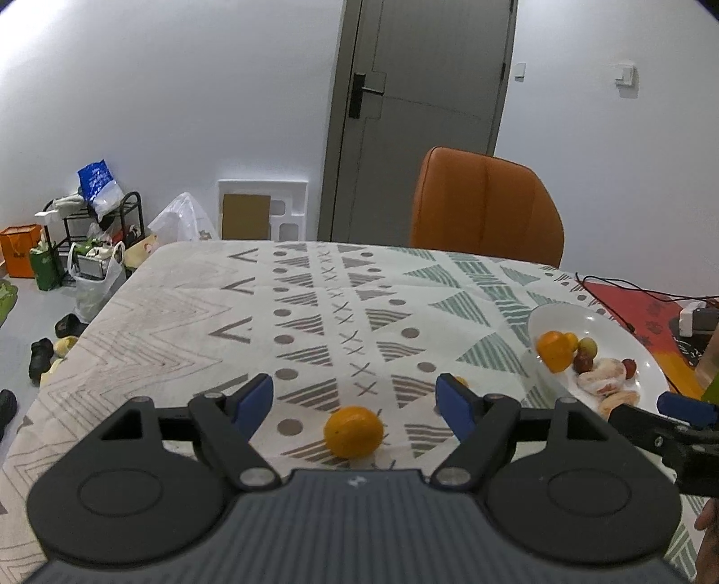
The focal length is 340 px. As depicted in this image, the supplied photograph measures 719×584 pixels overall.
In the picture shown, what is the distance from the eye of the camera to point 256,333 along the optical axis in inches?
11.91

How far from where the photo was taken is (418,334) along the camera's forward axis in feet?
1.087

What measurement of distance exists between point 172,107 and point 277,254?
1.416m

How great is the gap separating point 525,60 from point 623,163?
2.758 ft

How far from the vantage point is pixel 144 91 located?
1163 millimetres

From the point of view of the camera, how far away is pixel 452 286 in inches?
17.05

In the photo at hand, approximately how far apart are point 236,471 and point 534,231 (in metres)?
0.911

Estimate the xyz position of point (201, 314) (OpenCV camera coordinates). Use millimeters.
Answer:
(-160, 15, 319)

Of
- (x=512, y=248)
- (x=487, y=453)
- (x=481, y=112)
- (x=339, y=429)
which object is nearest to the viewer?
(x=487, y=453)

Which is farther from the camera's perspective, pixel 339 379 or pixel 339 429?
pixel 339 379

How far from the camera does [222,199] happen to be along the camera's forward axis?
4.903 feet

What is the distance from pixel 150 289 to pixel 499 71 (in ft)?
6.008

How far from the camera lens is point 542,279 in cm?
50.4

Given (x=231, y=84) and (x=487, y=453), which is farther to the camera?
(x=231, y=84)

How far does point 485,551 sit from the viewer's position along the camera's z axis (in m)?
0.039

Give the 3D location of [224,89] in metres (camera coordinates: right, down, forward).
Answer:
(-0.620, -0.990, 1.256)

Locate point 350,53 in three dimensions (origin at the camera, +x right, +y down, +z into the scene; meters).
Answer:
(-0.028, -1.145, 1.242)

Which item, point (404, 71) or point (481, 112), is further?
point (481, 112)

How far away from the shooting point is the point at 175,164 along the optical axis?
4.602 ft

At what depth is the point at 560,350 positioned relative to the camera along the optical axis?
286 millimetres

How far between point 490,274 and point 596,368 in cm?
22.9

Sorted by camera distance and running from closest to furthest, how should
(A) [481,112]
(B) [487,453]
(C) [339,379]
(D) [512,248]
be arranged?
(B) [487,453], (C) [339,379], (D) [512,248], (A) [481,112]

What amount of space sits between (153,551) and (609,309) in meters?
0.630
